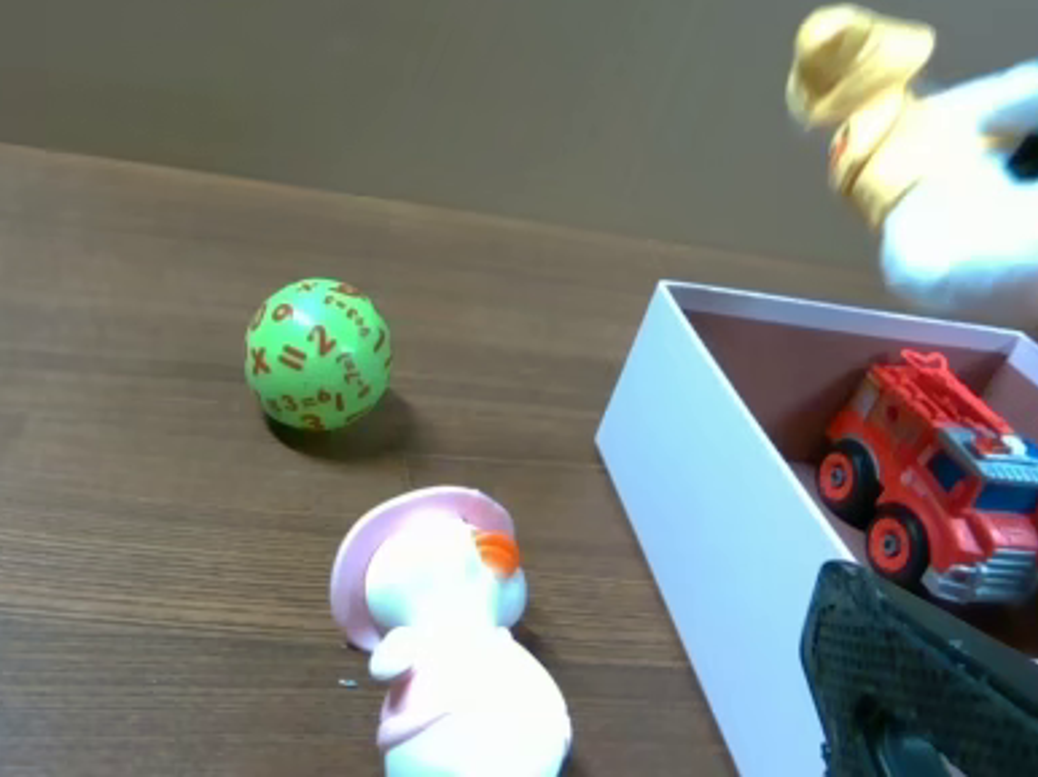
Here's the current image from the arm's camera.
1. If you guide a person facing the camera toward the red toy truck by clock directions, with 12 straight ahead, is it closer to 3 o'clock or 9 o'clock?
9 o'clock
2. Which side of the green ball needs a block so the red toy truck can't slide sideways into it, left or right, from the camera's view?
right
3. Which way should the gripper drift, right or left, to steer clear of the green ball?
right
